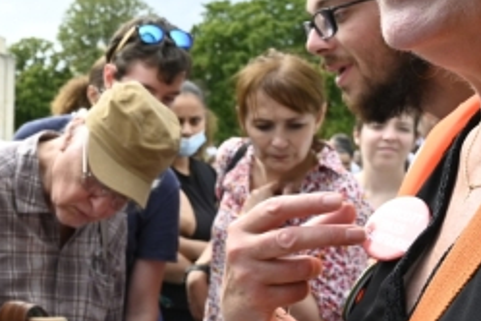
Depth to the khaki baseball cap, please. Measure in m. Answer in a sentence. -> In this image, the depth of the khaki baseball cap is roughly 2.39 m.
I'm trying to figure out if point 84,283 or point 425,93 is closer to the camera. Which? Answer in a sentence. -> Checking point 84,283 against point 425,93, the one with less depth is point 425,93.
Which is nearest the camera out of point 381,142 and point 408,72? Answer in a sentence. -> Of point 381,142 and point 408,72, the one in front from the camera's view is point 408,72.
Measure the khaki baseball cap near 132,140 to point 408,72, straight line. Measure in m. Answer in a sentence. -> Point 408,72 lies at a distance from the khaki baseball cap near 132,140 of about 0.55 m.
Please determine how far apart point 381,142 and point 84,283 are. Measure in m. Answer in a sentence. -> The Euclidean distance from point 381,142 to point 84,283 measures 0.96 m.
